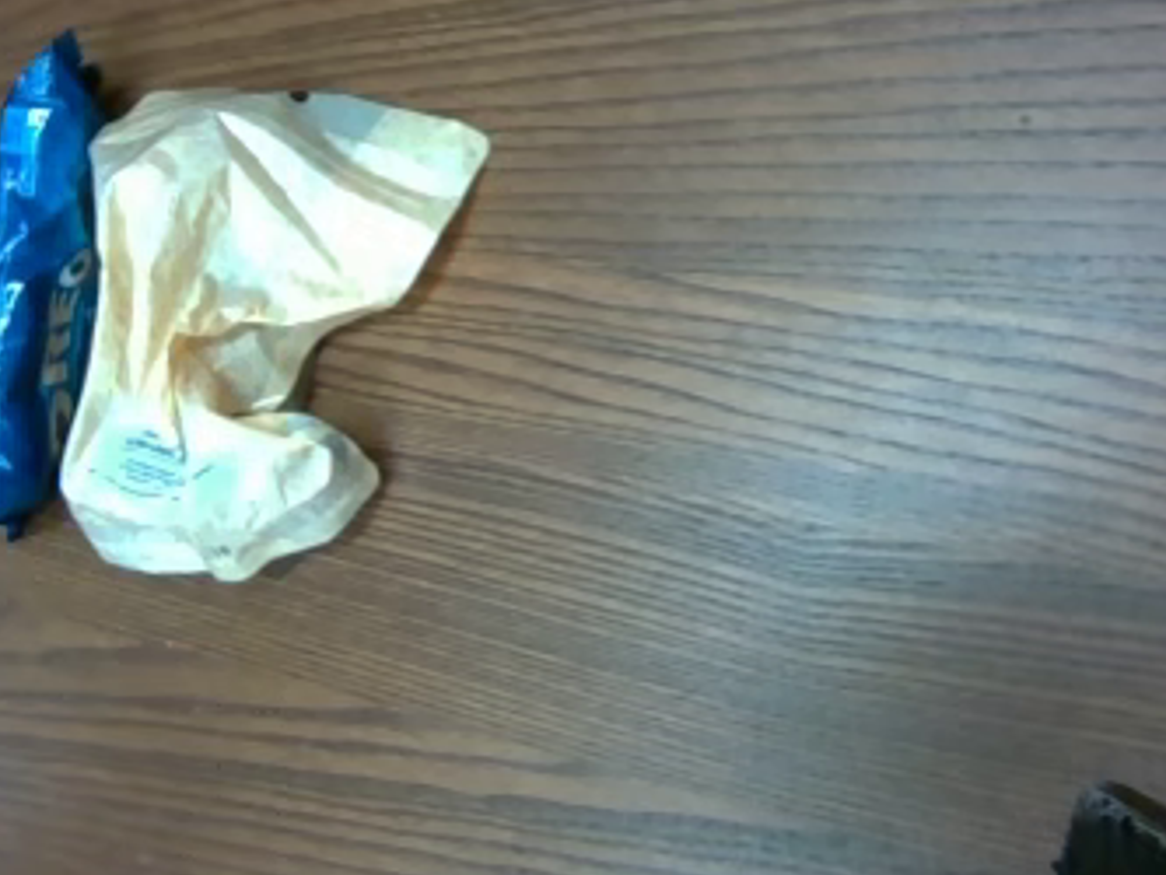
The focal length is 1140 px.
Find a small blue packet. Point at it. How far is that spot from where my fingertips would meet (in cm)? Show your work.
Where the fingertips would meet: pixel (499, 841), depth ~ 9.5 cm
Small blue packet: pixel (40, 260), depth ~ 41.8 cm
Ahead = object depth - fingertip depth = 41.8 - 9.5 = 32.3 cm
Right of the fingertips ~ -17.0 cm
Down from the fingertips ~ -9.5 cm
Distance = sqrt(ahead**2 + right**2 + down**2) = sqrt(32.3**2 + (-17.0)**2 + (-9.5)**2) = 37.7 cm
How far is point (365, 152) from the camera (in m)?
0.40
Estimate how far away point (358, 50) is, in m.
0.42
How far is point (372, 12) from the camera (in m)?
0.42
